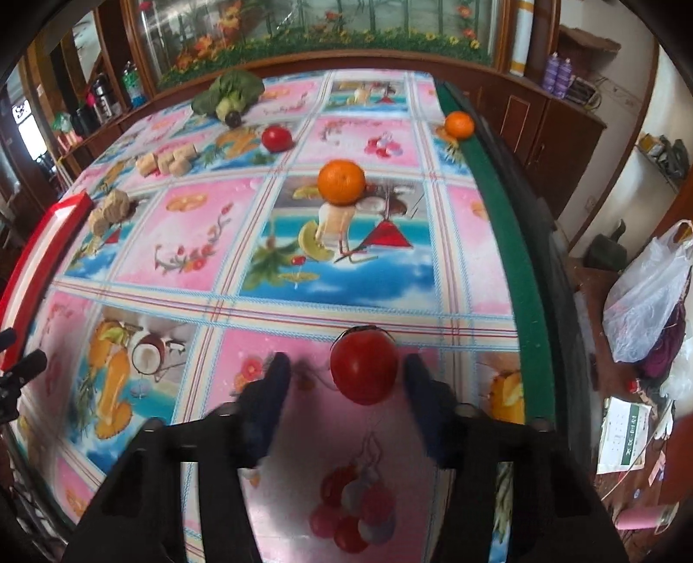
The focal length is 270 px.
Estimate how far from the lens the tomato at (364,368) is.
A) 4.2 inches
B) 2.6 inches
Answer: A)
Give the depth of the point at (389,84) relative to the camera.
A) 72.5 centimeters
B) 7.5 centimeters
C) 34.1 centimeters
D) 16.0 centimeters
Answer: C)
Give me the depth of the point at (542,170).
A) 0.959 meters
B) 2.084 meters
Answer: A)
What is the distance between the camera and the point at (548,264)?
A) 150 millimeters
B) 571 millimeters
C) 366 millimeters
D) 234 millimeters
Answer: A)
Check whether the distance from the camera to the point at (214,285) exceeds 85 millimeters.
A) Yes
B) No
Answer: A)
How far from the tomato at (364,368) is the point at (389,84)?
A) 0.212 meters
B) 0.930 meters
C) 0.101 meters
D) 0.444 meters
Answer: D)
